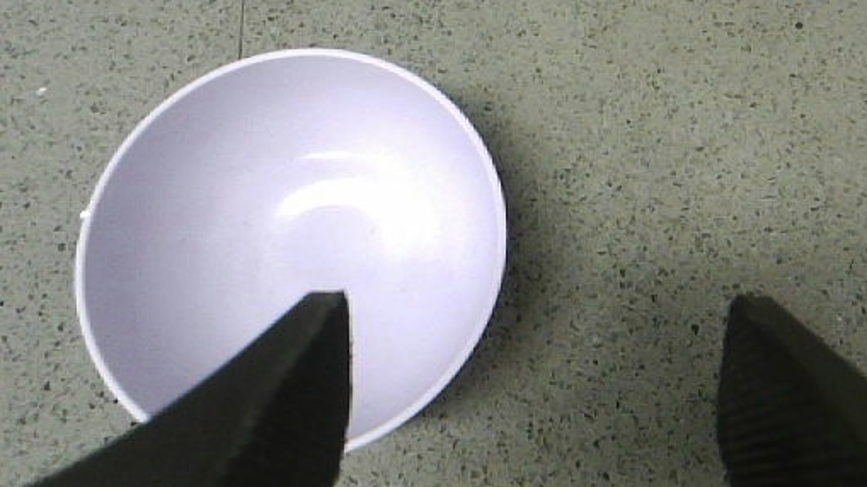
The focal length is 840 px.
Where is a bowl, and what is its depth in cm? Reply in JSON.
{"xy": [288, 217], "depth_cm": 31.4}
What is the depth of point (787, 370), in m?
0.10
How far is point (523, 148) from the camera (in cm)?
33.9
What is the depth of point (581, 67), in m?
0.35
